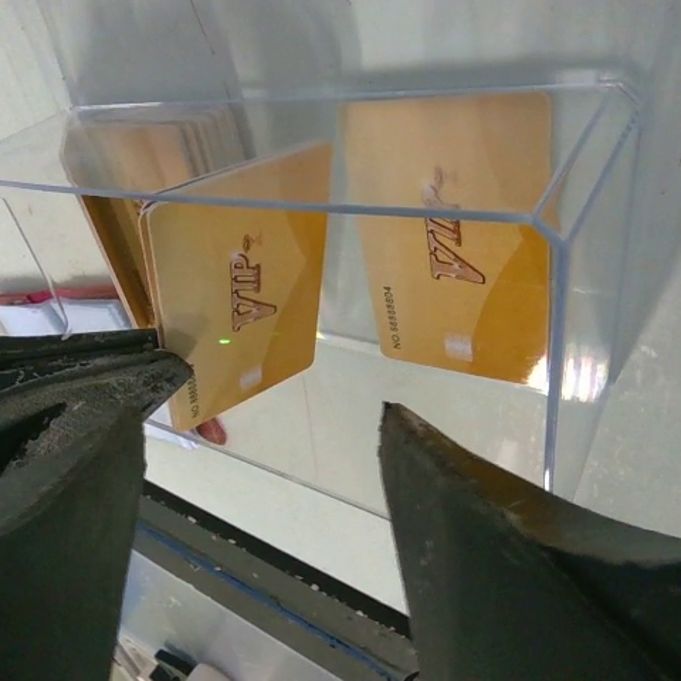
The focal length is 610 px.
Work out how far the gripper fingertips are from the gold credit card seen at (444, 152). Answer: approx. 80 mm
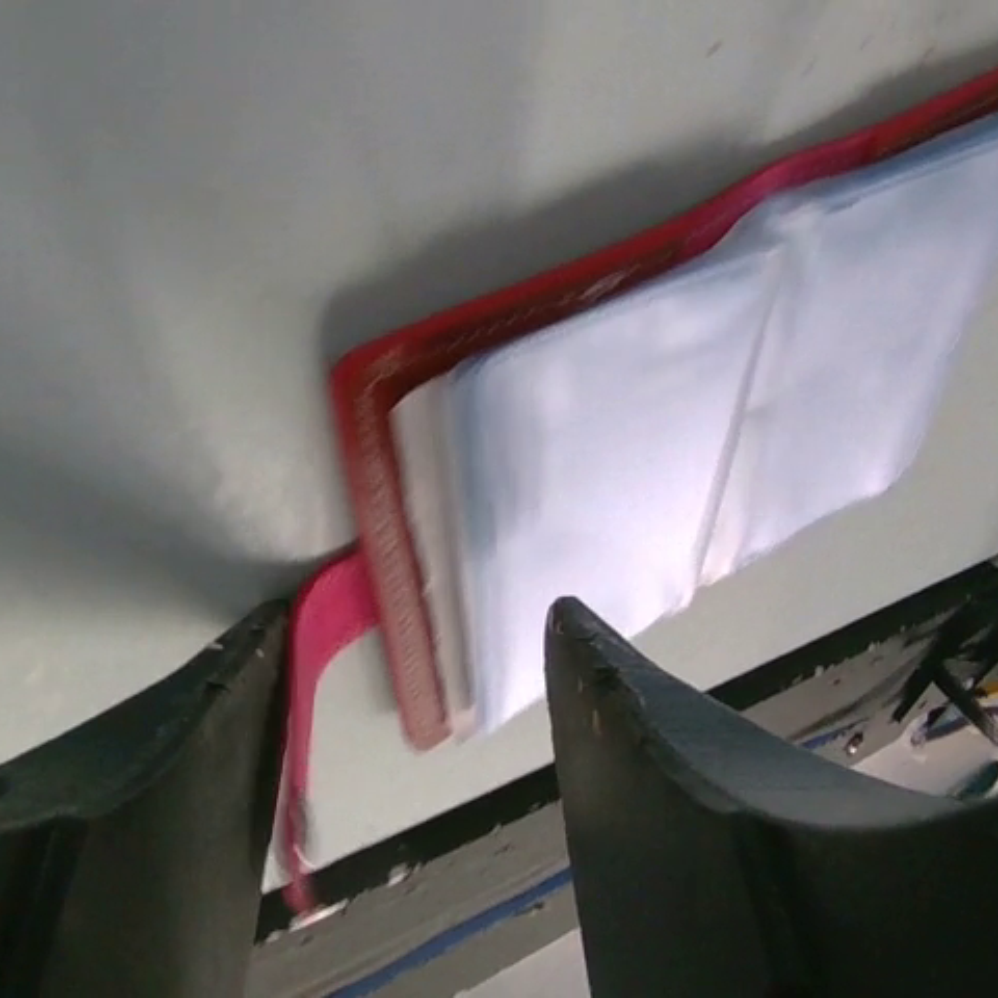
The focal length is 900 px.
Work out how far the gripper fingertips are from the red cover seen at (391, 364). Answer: approx. 46 mm
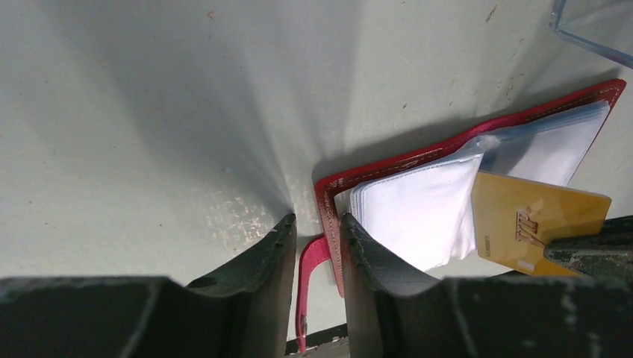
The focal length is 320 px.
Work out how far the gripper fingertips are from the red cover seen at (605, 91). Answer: approx. 154 mm
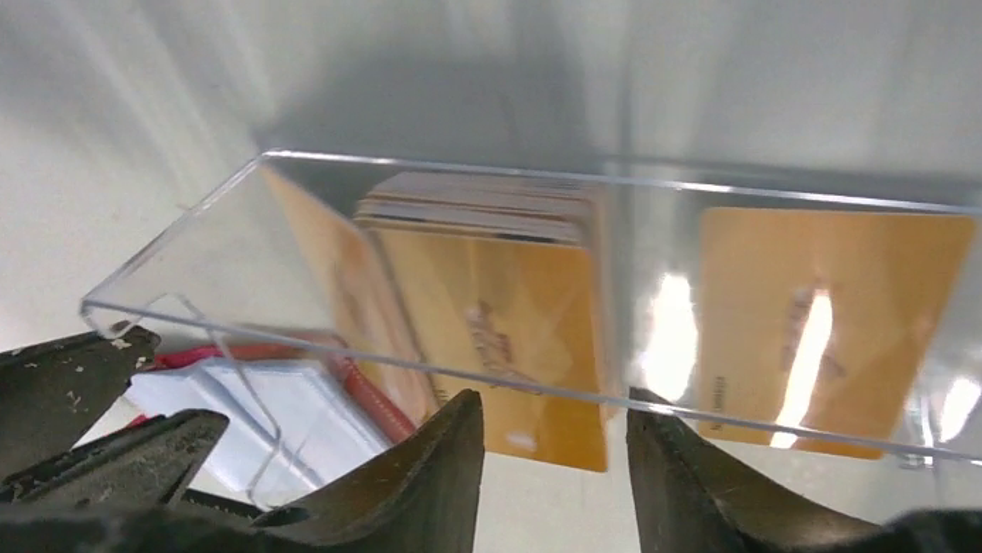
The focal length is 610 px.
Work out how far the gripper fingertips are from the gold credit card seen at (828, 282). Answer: approx. 69 mm
